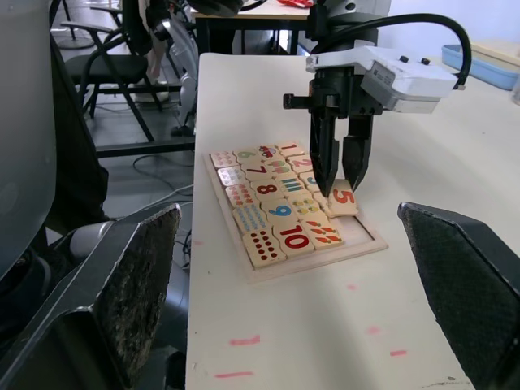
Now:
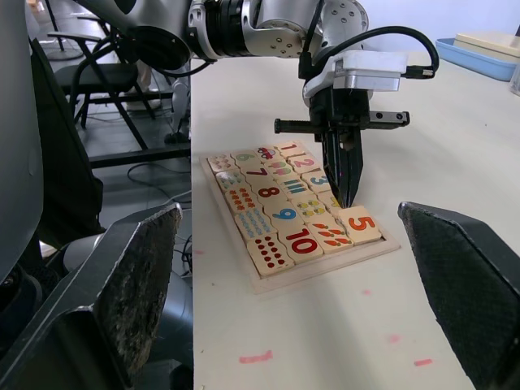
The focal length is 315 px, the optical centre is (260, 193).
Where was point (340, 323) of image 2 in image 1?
[324, 314]
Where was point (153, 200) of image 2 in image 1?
[157, 191]
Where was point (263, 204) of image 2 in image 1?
[261, 200]
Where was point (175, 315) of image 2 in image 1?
[173, 303]
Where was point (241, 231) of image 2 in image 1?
[238, 224]
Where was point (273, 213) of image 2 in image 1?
[269, 209]
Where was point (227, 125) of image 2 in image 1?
[232, 123]
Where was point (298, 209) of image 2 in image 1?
[293, 206]
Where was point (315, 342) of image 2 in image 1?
[300, 330]
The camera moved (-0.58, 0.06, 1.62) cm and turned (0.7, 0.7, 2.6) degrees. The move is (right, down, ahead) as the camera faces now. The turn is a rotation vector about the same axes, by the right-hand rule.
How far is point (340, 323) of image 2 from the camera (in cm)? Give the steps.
In image 1: (324, 314)
Lens distortion: small
With the camera's turn undone = (324, 314) rotated by (-0.7, -0.7, -2.6) degrees = (326, 315)
Disparity in x = 326 - 340 = -14 px
Pixels from centre = 326 - 260 = 66 px
Depth = (focal length * move right - pixels from centre * move ahead) / disparity = (315 * (-0.58) - 66 * 1.62) / (-14) = (-182.7 - 106.92) / (-14) = -289.62 / (-14) = 20.7 cm
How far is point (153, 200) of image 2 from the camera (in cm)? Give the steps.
In image 1: (157, 191)
Lens distortion: small
With the camera's turn undone = (157, 191) rotated by (-0.7, -0.7, -2.6) degrees = (153, 200)
Disparity in x = 153 - 153 = 0 px, too small to triangulate
Estimated depth ~ 144.6 cm
